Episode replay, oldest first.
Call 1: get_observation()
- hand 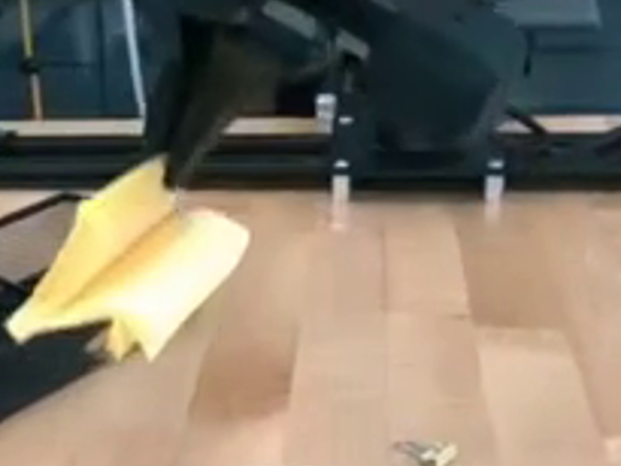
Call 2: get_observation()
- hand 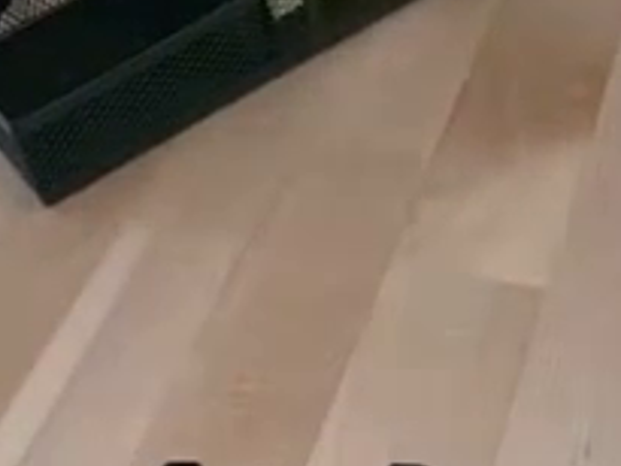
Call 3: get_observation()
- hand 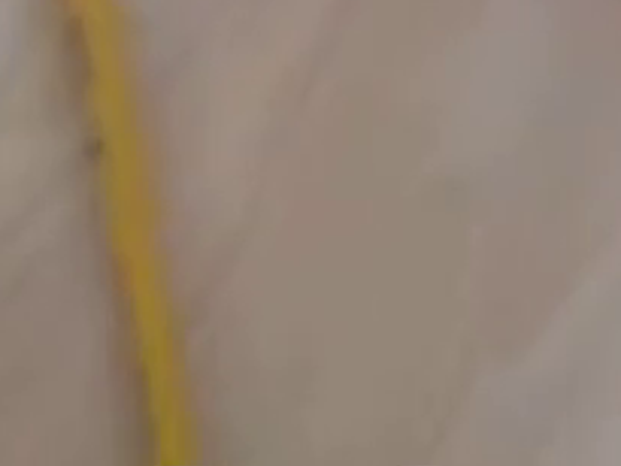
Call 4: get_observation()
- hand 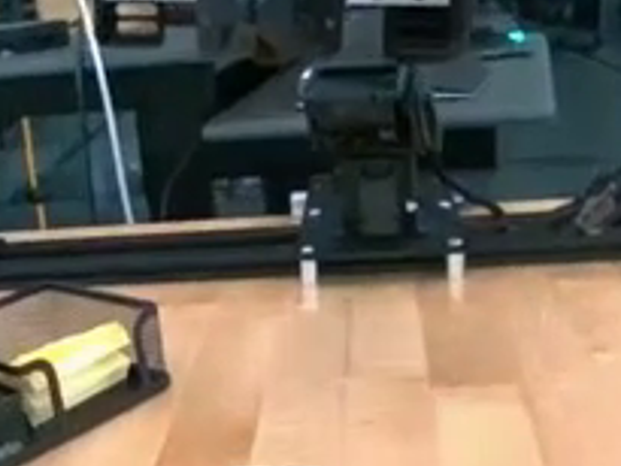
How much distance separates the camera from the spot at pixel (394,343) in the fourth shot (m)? 0.616
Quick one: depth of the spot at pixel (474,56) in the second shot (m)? 0.380
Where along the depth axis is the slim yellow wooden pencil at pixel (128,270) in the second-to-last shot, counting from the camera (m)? 0.155
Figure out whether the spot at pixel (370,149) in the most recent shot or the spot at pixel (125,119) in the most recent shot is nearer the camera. spot at pixel (370,149) in the most recent shot
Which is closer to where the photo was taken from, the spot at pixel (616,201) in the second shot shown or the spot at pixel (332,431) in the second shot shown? spot at pixel (332,431) in the second shot shown
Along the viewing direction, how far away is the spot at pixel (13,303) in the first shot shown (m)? 0.493
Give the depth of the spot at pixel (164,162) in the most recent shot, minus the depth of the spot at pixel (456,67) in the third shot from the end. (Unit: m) 0.719
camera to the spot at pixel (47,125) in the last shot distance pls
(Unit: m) 1.105
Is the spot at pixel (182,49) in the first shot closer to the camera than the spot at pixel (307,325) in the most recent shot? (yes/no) yes
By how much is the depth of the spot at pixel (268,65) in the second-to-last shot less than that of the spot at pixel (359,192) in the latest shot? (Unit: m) 0.582
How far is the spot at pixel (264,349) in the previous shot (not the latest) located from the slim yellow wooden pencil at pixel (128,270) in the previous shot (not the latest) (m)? 0.027
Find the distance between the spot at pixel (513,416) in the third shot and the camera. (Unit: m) 0.180
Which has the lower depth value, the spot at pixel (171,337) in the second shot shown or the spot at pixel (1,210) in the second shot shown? spot at pixel (171,337) in the second shot shown
